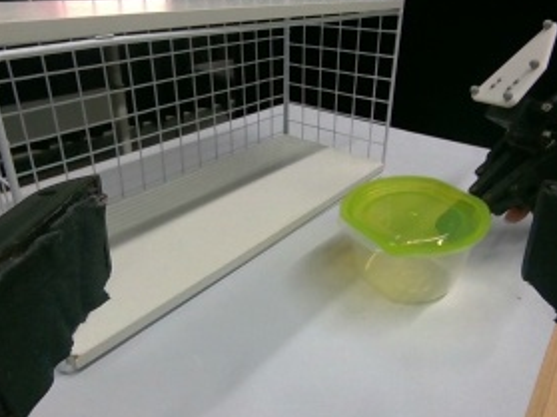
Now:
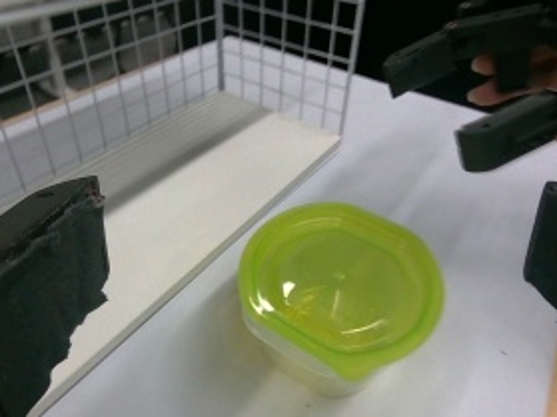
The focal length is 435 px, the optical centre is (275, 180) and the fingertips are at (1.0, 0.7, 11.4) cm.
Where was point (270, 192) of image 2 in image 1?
[324, 197]
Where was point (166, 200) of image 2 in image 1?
[244, 200]
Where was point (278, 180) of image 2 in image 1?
[331, 190]
